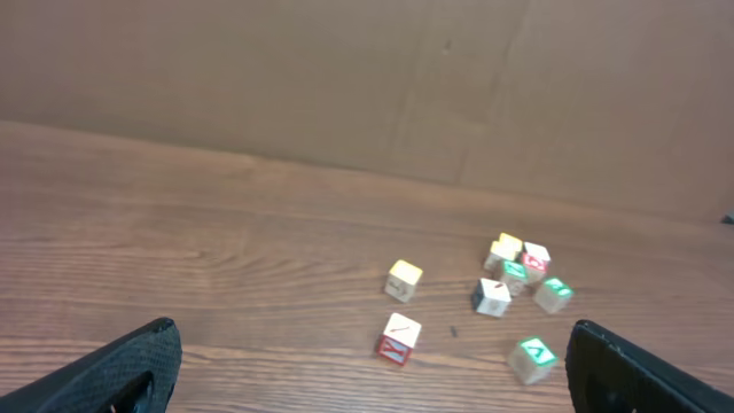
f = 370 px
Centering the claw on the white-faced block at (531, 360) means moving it one hundred fifty-seven millimetres right and two hundred sixteen millimetres down.
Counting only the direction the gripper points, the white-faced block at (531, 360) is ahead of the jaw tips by one hundred eighty-four millimetres.
